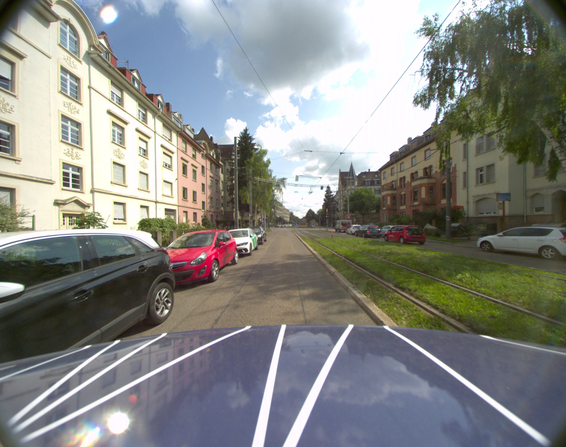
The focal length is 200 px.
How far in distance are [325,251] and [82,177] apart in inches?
669

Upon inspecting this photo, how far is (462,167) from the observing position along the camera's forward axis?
79.7 ft

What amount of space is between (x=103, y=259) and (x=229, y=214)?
141 ft

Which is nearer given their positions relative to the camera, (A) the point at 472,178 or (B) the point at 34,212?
(B) the point at 34,212

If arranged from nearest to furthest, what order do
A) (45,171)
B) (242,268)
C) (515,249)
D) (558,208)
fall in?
1. (242,268)
2. (515,249)
3. (45,171)
4. (558,208)

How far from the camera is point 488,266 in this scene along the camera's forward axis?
23.8 ft

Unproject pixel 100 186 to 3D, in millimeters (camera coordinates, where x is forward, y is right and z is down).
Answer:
(14670, -13580, -2898)

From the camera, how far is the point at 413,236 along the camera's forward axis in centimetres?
1466

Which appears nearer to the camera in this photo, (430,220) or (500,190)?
(500,190)

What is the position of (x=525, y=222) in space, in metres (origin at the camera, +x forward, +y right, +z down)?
(19.25, 23.35, -0.26)

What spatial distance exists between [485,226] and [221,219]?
129ft

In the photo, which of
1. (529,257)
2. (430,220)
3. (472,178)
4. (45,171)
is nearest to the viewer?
(529,257)

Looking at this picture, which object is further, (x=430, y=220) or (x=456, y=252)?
(x=430, y=220)

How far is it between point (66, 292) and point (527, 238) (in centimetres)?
1572

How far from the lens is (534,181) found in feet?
60.5

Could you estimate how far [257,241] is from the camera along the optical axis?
13000 millimetres

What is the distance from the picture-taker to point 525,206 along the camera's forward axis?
62.9 feet

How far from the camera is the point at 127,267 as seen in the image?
2884 mm

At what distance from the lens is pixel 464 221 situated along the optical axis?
1950cm

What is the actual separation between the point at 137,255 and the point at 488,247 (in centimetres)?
1603

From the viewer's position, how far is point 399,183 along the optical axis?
133 ft

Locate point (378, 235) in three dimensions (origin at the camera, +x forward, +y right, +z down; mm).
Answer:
(21235, 10124, 1080)

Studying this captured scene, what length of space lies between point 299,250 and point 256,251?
8.90 ft
